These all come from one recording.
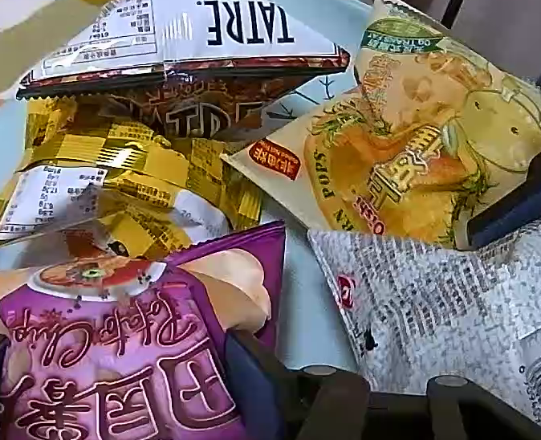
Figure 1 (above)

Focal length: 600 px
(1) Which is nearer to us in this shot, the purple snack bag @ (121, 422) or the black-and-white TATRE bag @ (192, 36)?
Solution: The purple snack bag
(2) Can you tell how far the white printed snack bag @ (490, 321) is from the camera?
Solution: 14.1 centimeters
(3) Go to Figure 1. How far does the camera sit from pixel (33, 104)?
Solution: 24.2 centimeters
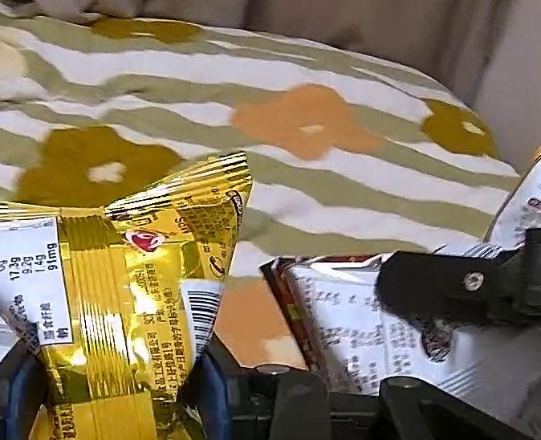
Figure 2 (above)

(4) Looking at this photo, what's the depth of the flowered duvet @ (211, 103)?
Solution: 107.2 centimeters
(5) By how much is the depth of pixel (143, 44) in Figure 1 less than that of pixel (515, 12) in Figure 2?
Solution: 117.8 centimeters
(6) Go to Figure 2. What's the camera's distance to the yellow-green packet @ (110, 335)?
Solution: 11.9 centimeters
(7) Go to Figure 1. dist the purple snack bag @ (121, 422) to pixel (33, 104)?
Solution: 16.5 centimeters
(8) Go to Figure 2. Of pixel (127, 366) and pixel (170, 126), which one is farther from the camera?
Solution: Pixel (170, 126)
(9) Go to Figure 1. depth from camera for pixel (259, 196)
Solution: 25.3 centimeters
